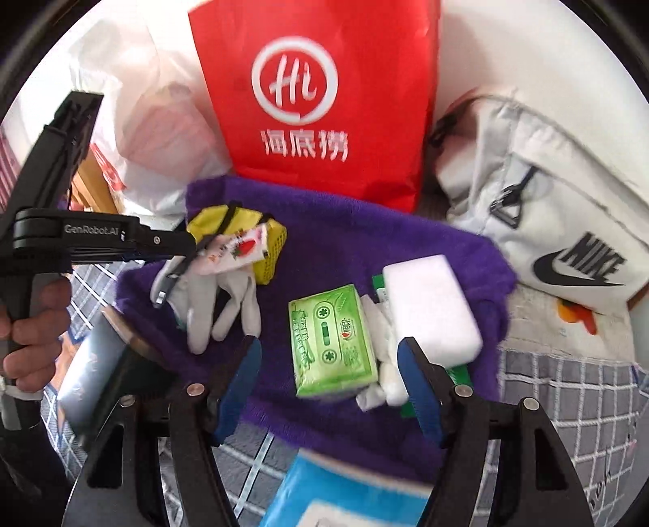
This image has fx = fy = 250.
(1) What's the distance from my viewpoint to the light-blue packet at pixel (357, 487) in millimeters? Tell me briefly.
Solution: I'd say 89 mm.
(2) The spot at pixel (148, 351) — depth in millimeters? Tell me briefly.
Solution: Estimated at 144 mm.
(3) What is the distance between the camera and the spot at pixel (323, 74) in millimeters? Tell me briefly.
Solution: 154 mm from the camera.
